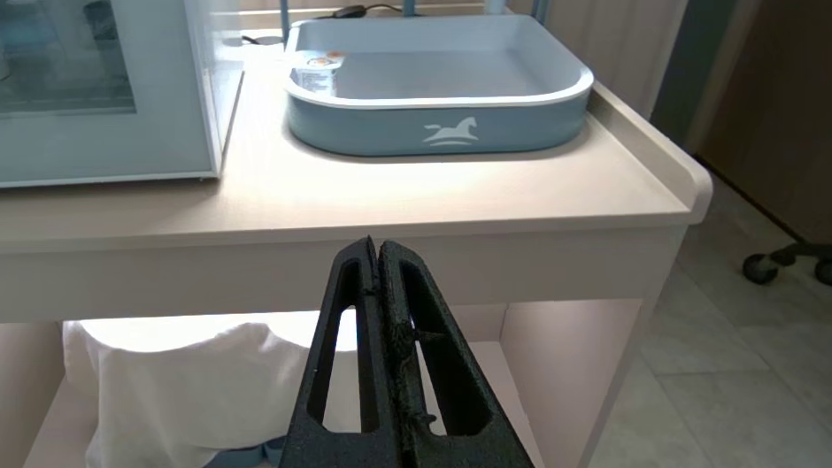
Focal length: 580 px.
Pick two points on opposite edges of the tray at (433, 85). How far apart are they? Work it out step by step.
Actual span ≈ 32.2 cm
Endpoints: (286, 89), (593, 81)
Span in pixels = √((593 - 286)² + (89 - 81)²) = 307 px
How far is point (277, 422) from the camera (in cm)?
80.4
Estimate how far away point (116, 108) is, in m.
0.51
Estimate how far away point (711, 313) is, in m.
1.71
